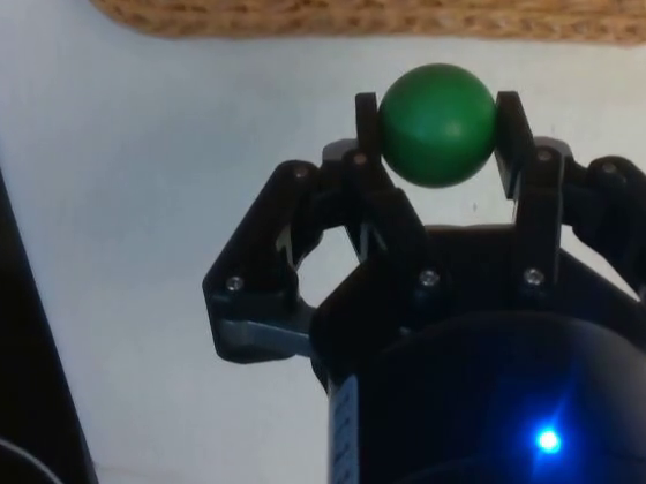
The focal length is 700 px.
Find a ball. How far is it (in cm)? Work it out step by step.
Pixel: (438, 112)
Endpoints: (437, 63), (437, 187)
Apparent size = 187 - 63 = 124 px
True size: about 3.6 cm
Depth = focal length * true size / apparent size = 700 * 3.6 / 124 = 20.3 cm
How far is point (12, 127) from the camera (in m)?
0.417
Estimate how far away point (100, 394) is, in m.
0.575
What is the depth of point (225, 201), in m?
0.451
